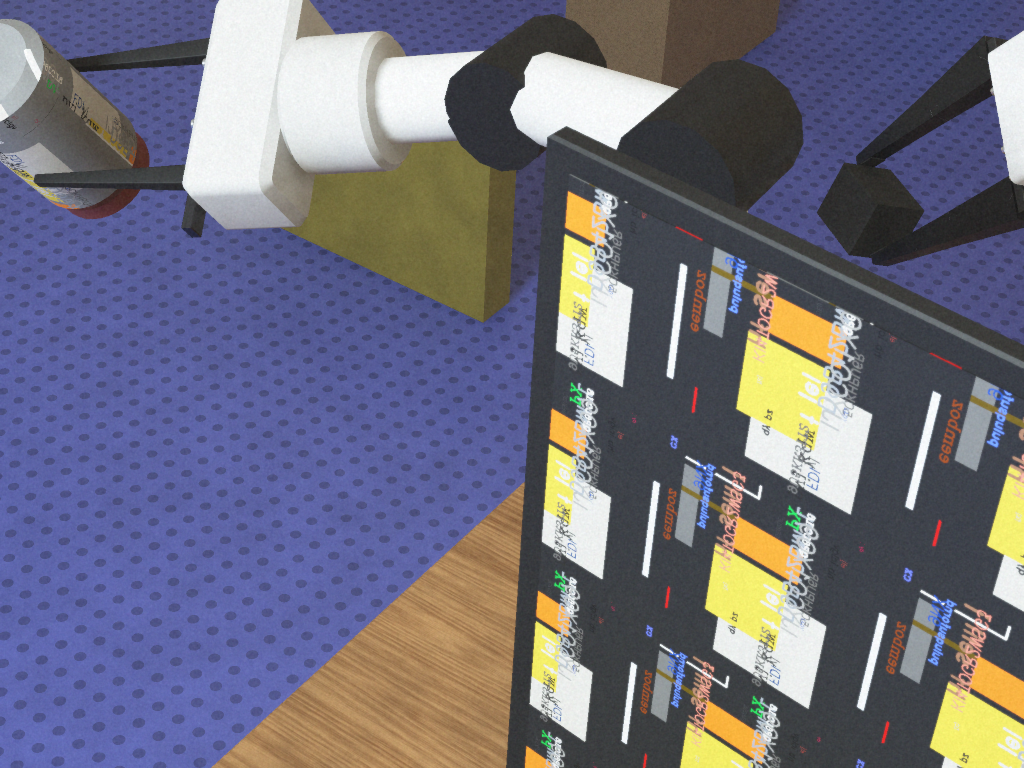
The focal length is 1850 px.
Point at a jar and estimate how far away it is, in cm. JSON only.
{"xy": [61, 124], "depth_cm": 93.3}
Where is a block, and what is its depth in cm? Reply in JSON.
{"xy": [868, 209], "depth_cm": 106.7}
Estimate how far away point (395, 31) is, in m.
3.04
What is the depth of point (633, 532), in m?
0.56
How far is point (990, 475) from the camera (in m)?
0.46
